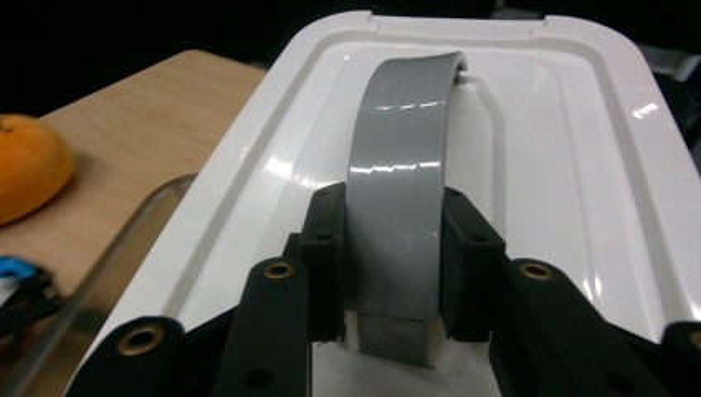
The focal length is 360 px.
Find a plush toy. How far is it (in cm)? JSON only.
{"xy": [35, 153], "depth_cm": 36.6}
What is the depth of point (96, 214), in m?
0.403
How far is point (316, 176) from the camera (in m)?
0.157
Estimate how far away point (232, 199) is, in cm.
14.4
